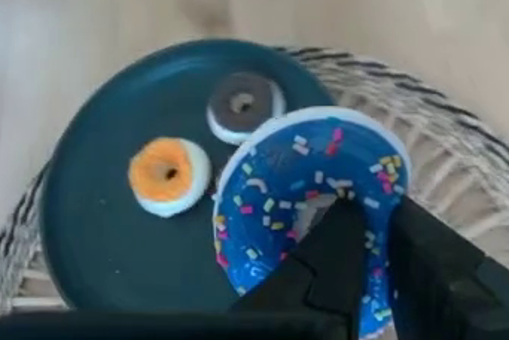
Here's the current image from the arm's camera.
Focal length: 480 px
**Question:** Sorting items by how far they are from the camera, closest first, does the small orange-iced donut near (168, 169) come after the blue sprinkled donut near (320, 152)?
**Answer:** Yes

**Question:** Interpolating halfway from the small orange-iced donut near (168, 169) toward the blue sprinkled donut near (320, 152), is the new point to the right or left of where you started?
**Answer:** Right

**Question:** Listing them left to right as the camera sees them, which should I name first, the blue sprinkled donut near (320, 152) or the small orange-iced donut near (168, 169)?
**Answer:** The small orange-iced donut

**Question:** With pixel columns counted from the left edge, is the centre column minus the round dark plate near (130, 258)'s column positive or negative?
**Answer:** Positive

